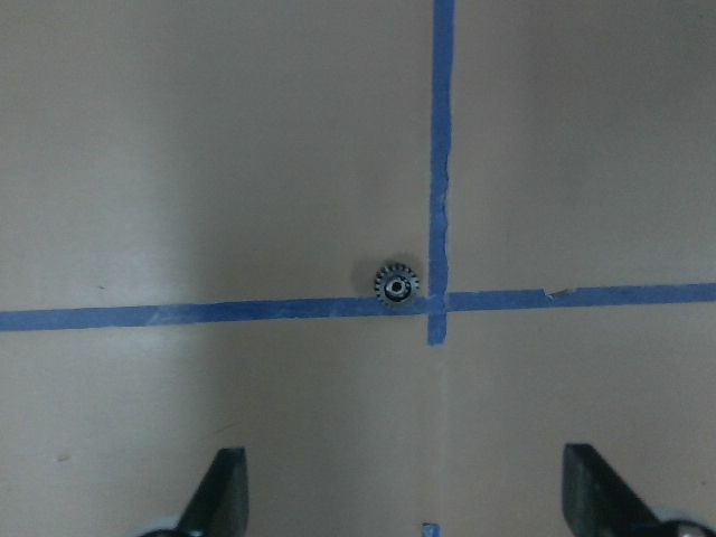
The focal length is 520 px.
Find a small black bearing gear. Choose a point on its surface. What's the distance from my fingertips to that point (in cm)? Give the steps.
Where the fingertips would meet: at (401, 456), depth ≈ 16.0 cm
Small black bearing gear: at (396, 282), depth ≈ 25.6 cm
Ahead = object depth − fingertip depth = 25.6 − 16.0 = 9.6 cm
Right of the fingertips ≈ 0.5 cm
Down from the fingertips ≈ -5.2 cm
Total distance = √(ahead² + right² + down²) = √(9.6² + 0.5² + (-5.2)²) = 10.9 cm
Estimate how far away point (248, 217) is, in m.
0.248
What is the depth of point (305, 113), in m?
0.241
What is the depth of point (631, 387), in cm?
27.6
